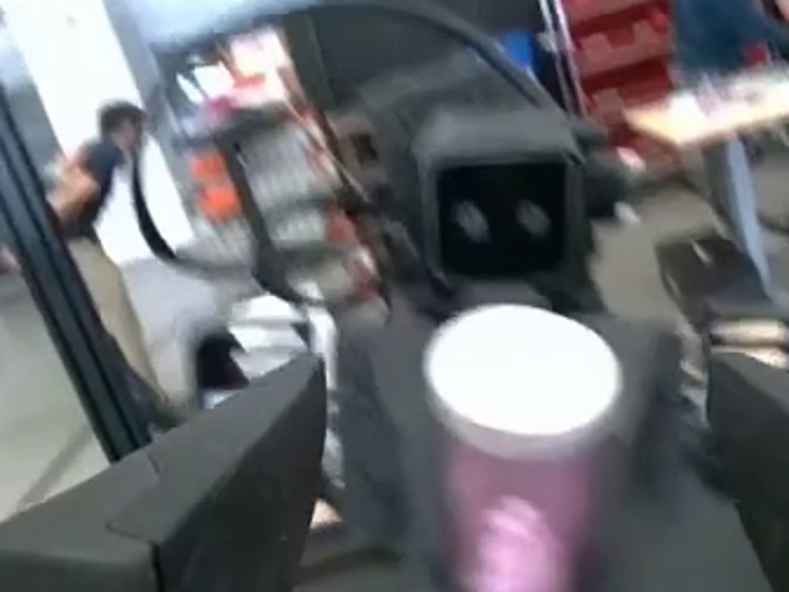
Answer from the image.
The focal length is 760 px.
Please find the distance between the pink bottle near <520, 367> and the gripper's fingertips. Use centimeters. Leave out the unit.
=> 0.9
